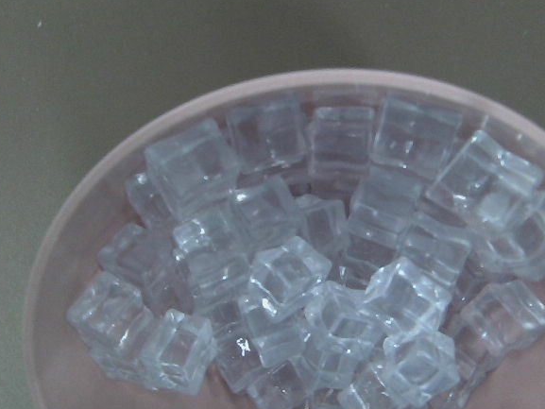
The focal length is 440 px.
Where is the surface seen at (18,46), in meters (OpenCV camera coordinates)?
(-0.118, -0.073, 0.205)

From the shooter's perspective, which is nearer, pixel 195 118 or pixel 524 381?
pixel 195 118

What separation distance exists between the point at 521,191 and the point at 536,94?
0.089 meters

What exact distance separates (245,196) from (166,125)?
0.126 feet

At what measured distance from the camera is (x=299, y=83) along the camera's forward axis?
0.143 meters

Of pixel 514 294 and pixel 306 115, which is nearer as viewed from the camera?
pixel 306 115

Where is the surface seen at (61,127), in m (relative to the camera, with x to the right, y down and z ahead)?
(-0.103, -0.038, 0.216)

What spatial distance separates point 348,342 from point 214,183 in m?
0.084

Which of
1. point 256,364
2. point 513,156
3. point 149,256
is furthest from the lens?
point 256,364

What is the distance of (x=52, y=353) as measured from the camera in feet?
0.547

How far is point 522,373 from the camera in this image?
180mm

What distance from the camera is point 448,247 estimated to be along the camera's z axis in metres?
0.164

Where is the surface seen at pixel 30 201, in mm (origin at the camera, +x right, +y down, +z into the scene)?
(-126, -1, 229)

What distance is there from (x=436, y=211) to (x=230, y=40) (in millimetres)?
117

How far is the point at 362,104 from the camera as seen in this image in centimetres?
14.6

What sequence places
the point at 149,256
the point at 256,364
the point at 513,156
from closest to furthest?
the point at 513,156
the point at 149,256
the point at 256,364

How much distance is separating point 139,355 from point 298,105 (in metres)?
0.113

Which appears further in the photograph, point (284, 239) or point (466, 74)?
point (466, 74)

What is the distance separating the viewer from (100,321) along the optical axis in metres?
0.165

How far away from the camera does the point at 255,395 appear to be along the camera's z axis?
196 millimetres

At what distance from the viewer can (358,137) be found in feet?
0.502

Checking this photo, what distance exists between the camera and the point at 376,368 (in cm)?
17.7

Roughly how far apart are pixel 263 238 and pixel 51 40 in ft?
0.452
